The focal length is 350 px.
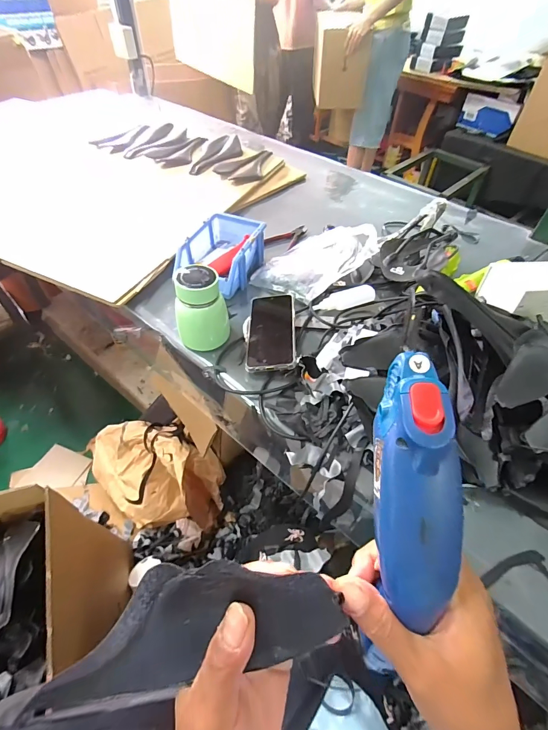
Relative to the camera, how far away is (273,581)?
0.185 metres

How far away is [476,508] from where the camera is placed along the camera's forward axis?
16.89 inches

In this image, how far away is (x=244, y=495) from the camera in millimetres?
1054

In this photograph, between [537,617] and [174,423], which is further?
[174,423]

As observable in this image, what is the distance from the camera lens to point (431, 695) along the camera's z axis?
0.171 meters

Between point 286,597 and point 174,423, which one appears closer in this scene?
point 286,597

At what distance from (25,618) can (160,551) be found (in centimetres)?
50.8

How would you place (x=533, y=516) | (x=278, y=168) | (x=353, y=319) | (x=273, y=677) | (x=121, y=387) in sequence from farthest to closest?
(x=121, y=387) → (x=278, y=168) → (x=353, y=319) → (x=533, y=516) → (x=273, y=677)

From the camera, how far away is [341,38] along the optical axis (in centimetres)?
188.8

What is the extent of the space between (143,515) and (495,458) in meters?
1.018

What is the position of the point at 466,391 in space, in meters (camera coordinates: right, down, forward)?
(0.229, 0.032, 0.418)

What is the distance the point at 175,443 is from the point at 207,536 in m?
0.317

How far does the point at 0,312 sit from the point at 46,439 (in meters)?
0.713

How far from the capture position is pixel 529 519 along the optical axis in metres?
0.423

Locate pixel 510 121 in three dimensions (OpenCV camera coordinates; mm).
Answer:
(1412, -1455, 2105)

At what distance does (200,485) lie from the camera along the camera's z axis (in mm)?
1037

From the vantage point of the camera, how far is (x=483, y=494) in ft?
1.465

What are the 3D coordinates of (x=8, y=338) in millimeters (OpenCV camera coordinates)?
(-1170, -119, 1554)

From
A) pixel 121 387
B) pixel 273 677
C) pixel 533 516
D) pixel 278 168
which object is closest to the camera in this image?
pixel 273 677

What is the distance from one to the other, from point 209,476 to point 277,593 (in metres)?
0.904

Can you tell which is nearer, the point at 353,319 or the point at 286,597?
the point at 286,597

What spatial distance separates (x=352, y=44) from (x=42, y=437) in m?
2.472

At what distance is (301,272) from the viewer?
25.34 inches
